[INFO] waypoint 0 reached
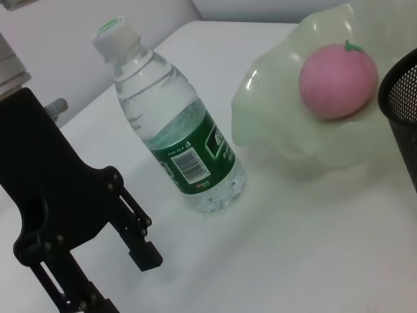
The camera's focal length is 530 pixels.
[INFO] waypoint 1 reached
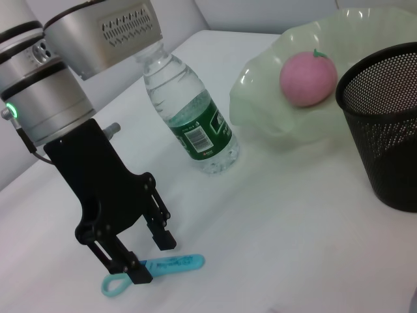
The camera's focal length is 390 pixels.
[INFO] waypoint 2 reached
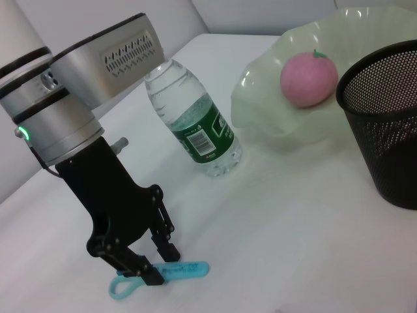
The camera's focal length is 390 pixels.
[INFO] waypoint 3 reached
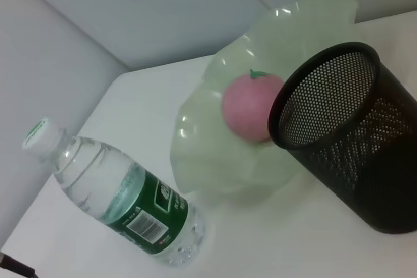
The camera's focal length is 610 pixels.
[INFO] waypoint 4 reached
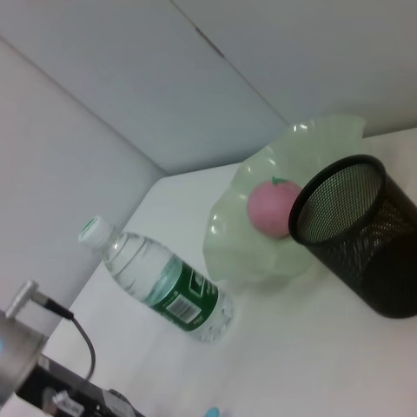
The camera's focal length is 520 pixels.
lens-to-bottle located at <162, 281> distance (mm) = 514
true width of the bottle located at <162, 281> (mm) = 58
